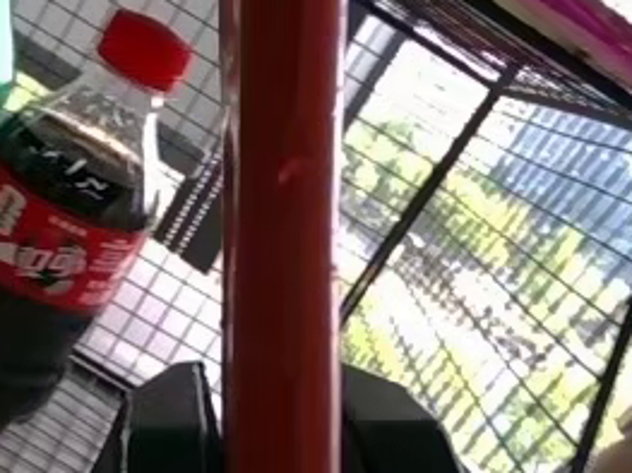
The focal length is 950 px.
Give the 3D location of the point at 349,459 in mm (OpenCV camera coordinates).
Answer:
(3, 18, 75)

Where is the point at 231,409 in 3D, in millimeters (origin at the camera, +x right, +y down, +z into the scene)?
(-6, 12, 64)

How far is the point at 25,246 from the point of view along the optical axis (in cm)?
28.8

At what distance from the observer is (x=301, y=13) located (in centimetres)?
6.3

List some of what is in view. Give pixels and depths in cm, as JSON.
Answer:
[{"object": "opener", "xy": [287, 210], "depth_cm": 6.2}]

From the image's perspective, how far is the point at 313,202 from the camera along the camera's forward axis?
0.063 metres

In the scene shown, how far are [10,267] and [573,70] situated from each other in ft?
0.557

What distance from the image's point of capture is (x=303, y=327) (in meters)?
0.062

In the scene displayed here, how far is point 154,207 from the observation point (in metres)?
0.316

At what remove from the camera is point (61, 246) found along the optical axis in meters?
0.290

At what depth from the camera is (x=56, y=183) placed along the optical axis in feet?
0.945

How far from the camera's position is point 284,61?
0.063m

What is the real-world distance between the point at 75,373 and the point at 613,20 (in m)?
0.275
